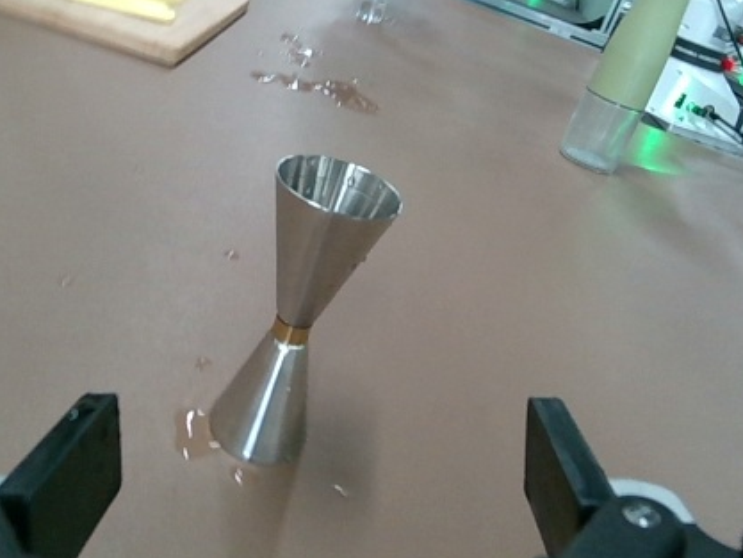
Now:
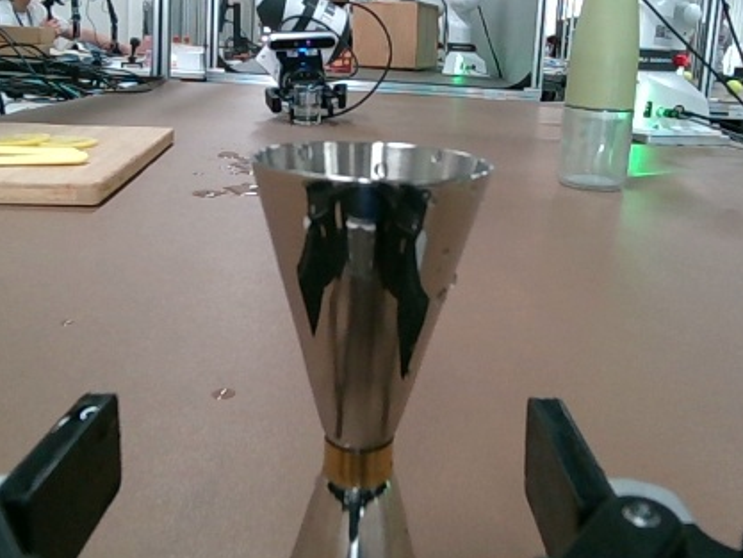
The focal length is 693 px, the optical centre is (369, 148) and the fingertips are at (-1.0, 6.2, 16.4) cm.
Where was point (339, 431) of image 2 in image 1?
[281, 312]
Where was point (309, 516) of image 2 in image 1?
[258, 347]
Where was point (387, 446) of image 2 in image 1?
[306, 328]
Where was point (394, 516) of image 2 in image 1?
[301, 363]
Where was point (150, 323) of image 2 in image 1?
[194, 187]
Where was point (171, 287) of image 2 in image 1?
[215, 160]
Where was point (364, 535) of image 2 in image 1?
[283, 367]
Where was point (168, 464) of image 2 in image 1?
[187, 290]
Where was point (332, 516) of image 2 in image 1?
[269, 351]
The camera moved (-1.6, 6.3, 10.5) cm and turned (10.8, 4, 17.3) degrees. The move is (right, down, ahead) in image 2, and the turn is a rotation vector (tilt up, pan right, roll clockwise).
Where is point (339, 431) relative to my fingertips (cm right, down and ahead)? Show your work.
Match in image 1: (281, 312)
Lens distortion: small
Corrected for the turn = (281, 312) rotated by (-10.8, -4, -17.3) degrees = (302, 487)
Parallax in y = 487 − 431 = 56 px
Pixels from centre = 487 − 148 = 339 px
Depth = (focal length × move down − pixels from centre × move ahead) / parallax = (693 × 6.3 − 339 × 10.5) / 56 = (4365.9 − 3559.5) / 56 = 806.4 / 56 = 14.4 cm
Right of the camera = (x − centre x) × depth / focal length = (339 − 369) × 14.4 / 693 = -0.6 cm
Down from the camera = (y − centre y) × depth / focal length = (431 − 148) × 14.4 / 693 = 5.9 cm
From the fingertips = (right, down, depth) − fingertips = (-0.6, 5.9, 14.4) − (-1.0, 6.2, 16.4) = (0.4, -0.3, -2.0) cm
Between the fingers? yes
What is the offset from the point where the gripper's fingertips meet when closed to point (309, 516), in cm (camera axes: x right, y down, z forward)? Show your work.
Match in image 1: (258, 347)
Lens distortion: small, but the parallax is too slight for a reliable depth
Estimated depth ≈ 15.9 cm
Right of the camera = (x − centre x) × depth / focal length = (309 − 369) × 15.9 / 693 = -1.4 cm
Down from the camera = (y − centre y) × depth / focal length = (516 − 148) × 15.9 / 693 = 8.4 cm
From the fingertips = (right, down, depth) − fingertips = (-1.4, 8.4, 15.9) − (-1.0, 6.2, 16.4) = (-0.4, 2.2, -0.5) cm
Between the fingers? no
